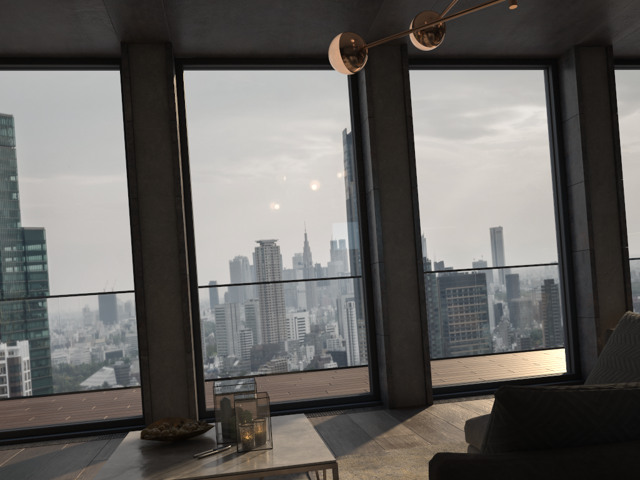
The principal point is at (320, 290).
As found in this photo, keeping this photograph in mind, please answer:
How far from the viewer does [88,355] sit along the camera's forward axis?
4411 millimetres

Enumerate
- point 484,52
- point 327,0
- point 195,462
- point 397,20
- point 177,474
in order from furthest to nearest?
1. point 484,52
2. point 397,20
3. point 327,0
4. point 195,462
5. point 177,474

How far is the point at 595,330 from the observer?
483cm

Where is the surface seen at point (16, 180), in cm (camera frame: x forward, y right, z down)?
(436, -240, -87)

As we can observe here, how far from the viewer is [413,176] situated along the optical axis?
4.58 metres

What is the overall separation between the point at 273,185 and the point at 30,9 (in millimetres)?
2086

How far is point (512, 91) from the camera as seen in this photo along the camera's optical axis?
200 inches

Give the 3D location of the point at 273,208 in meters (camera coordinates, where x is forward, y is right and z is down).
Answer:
(4.69, -0.40, -0.70)

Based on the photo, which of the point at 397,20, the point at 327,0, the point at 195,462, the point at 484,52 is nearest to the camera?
the point at 195,462

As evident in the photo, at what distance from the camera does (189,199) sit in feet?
14.9

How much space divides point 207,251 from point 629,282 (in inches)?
146

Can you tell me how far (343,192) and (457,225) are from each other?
1.08 m

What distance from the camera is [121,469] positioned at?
2.20 meters

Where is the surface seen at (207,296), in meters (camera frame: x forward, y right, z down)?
(4.58, -0.94, 0.05)

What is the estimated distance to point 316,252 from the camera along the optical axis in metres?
4.74

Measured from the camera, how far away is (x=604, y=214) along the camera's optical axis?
4896mm

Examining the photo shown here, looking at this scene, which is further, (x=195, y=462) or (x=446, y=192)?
(x=446, y=192)

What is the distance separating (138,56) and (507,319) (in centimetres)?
380

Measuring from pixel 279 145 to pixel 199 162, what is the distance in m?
0.69

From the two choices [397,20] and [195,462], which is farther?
[397,20]

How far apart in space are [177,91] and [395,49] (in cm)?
184

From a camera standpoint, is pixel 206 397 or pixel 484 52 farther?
pixel 484 52

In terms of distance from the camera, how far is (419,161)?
491 cm
